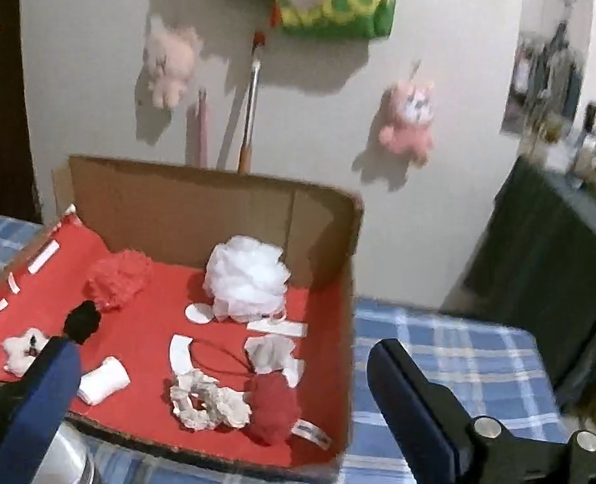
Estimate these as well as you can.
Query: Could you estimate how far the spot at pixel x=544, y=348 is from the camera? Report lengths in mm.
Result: 871 mm.
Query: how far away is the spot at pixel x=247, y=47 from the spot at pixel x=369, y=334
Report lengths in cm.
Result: 100.7 cm.
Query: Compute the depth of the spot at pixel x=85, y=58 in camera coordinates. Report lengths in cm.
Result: 117.3 cm.
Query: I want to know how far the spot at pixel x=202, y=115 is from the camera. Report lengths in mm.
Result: 1206 mm.
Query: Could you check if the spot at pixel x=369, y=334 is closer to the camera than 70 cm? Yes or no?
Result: Yes.
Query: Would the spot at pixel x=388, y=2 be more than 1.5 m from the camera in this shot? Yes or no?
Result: No.
